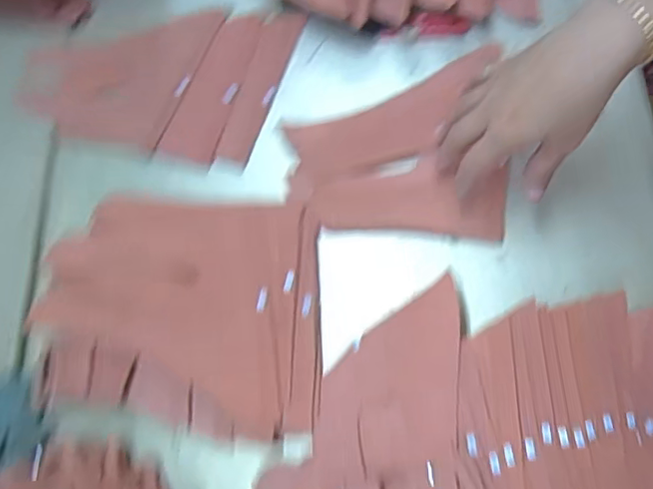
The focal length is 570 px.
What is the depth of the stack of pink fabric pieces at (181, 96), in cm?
53.5
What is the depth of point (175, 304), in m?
0.397
